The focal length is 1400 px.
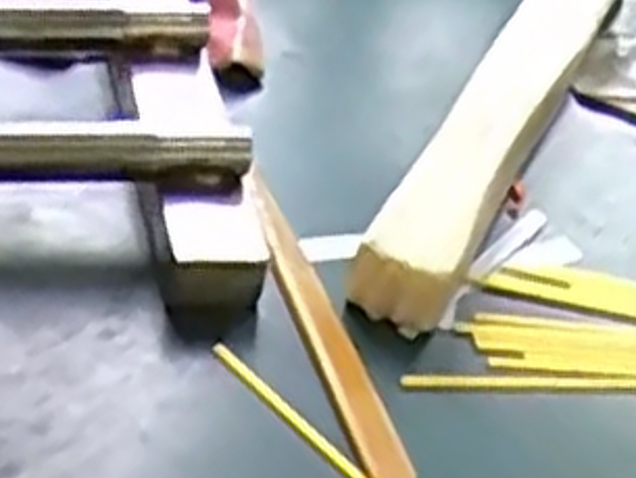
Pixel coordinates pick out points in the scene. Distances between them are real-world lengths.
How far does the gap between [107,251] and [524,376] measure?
0.571 feet

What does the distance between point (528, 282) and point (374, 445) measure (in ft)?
0.418

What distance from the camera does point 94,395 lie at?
49.8 centimetres

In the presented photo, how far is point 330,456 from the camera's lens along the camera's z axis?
0.494 meters

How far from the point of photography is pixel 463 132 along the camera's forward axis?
2.036ft

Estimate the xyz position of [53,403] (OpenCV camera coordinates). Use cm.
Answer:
(-9.5, 5.9, 49.3)

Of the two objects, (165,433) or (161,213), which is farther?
(161,213)

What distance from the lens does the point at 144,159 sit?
1.834ft

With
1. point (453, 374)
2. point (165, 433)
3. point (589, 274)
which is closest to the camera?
point (165, 433)

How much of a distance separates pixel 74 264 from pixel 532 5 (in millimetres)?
285

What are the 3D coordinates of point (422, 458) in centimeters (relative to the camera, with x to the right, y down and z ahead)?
(3.7, 7.8, 50.8)

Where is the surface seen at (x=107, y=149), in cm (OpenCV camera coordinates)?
(-8.3, -3.6, 55.2)

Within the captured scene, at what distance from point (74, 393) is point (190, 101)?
17.7cm

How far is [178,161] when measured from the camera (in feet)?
1.851

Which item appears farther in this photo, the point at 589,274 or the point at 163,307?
the point at 589,274

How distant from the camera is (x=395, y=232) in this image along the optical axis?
558mm

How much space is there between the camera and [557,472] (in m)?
0.519

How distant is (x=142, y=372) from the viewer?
1.684ft

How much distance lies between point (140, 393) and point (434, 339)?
124 millimetres

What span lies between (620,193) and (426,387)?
171 mm

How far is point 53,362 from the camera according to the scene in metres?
0.507

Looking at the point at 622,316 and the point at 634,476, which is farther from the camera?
the point at 622,316

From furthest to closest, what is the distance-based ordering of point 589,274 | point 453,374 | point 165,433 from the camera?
point 589,274
point 453,374
point 165,433
